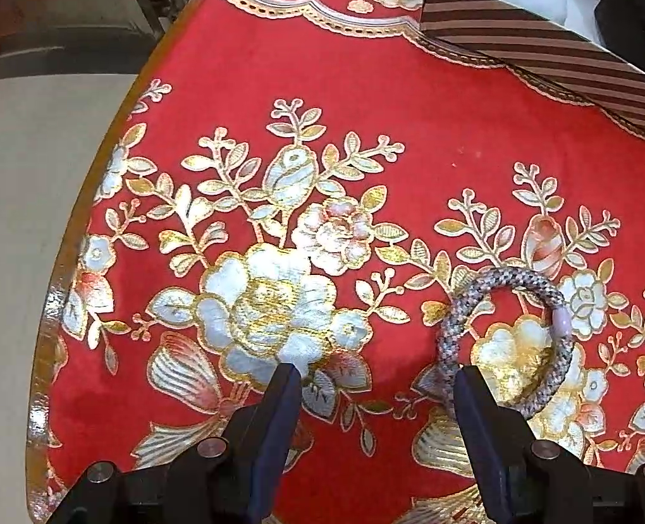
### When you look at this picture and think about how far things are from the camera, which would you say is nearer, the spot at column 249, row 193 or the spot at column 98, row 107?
spot at column 249, row 193

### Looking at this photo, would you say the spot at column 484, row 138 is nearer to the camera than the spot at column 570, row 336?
no

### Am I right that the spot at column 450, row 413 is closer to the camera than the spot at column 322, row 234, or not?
yes

